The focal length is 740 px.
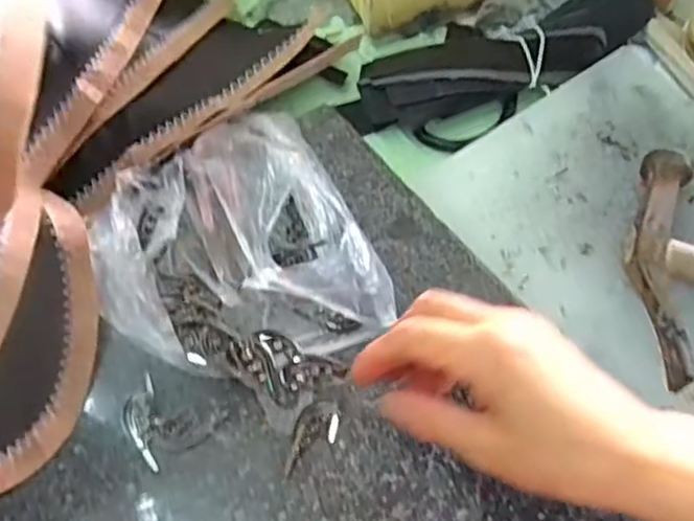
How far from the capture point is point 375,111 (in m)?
0.498

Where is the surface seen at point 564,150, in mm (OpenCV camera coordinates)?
(137, -69, 468)

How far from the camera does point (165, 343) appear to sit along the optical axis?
387 mm

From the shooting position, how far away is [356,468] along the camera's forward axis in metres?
0.367

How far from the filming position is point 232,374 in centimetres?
38.6

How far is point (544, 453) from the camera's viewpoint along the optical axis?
29.4cm

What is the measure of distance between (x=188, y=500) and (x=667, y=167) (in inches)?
12.63

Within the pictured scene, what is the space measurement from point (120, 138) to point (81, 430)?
0.580 feet

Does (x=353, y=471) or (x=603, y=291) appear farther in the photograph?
(x=603, y=291)

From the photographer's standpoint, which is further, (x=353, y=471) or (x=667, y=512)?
(x=353, y=471)

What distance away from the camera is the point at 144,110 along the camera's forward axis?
46.0cm

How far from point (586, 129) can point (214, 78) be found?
0.793 feet

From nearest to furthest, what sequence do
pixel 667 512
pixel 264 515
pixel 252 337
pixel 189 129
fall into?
1. pixel 667 512
2. pixel 264 515
3. pixel 252 337
4. pixel 189 129

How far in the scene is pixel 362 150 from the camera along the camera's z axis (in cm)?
46.5

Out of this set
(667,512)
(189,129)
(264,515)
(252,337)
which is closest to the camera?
(667,512)

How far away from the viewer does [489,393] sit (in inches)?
11.90

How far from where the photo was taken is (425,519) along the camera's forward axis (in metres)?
0.356

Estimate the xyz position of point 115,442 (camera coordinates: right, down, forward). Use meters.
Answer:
(-0.115, 0.090, 0.370)

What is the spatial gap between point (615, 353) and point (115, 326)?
0.884 feet

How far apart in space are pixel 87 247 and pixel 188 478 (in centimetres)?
13.1

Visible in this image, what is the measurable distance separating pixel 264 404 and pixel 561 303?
17.4 cm

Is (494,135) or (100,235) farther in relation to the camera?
(494,135)

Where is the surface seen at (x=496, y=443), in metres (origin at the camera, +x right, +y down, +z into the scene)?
(0.061, 0.074, 0.302)
